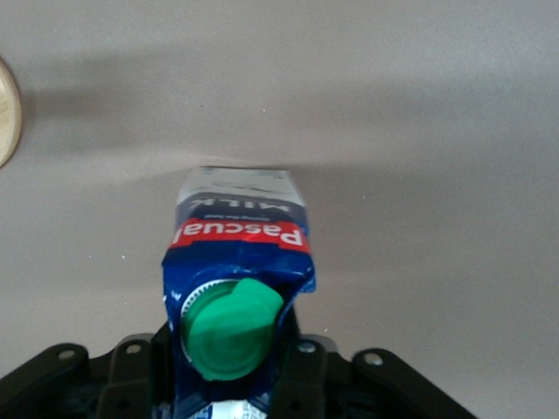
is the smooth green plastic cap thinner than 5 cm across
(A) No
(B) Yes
B
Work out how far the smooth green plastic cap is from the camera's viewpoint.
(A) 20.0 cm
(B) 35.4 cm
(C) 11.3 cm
C
